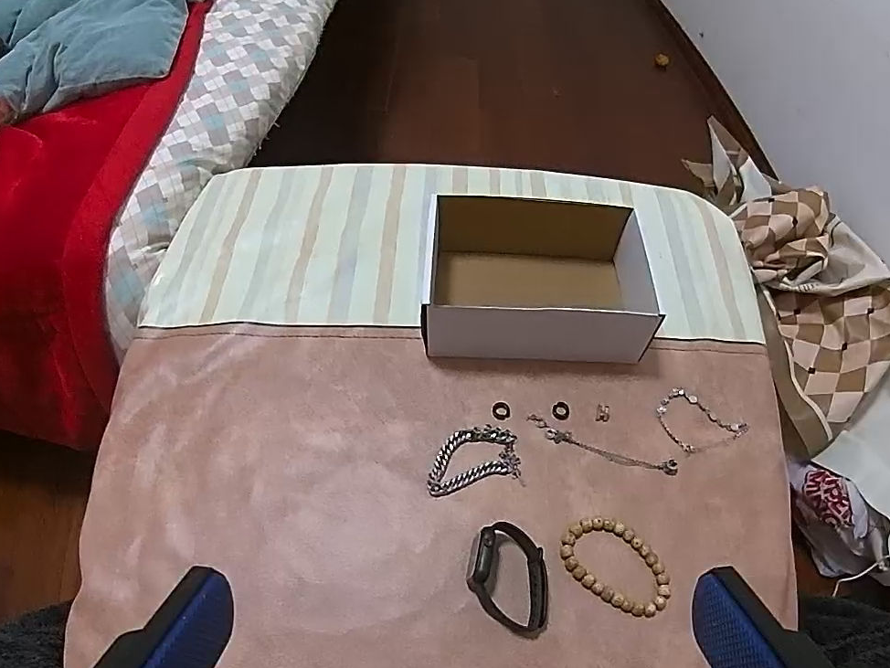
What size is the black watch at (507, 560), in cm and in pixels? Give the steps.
True size ≈ 7.3 cm
Opposite edges: (507, 523), (507, 628)
Size in the image = 628 − 523 = 105 px
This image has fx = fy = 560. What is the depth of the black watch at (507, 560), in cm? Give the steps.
Distance = focal length × true size ÷ size in the image = 560 × 7.3 ÷ 105 = 38.9 cm
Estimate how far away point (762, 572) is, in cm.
37.9
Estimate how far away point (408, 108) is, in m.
1.336
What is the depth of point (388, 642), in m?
0.352
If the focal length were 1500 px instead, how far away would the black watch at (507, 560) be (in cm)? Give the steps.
Distance = focal length × true size ÷ size in the image = 1500 × 7.3 ÷ 105 = 104.3 cm
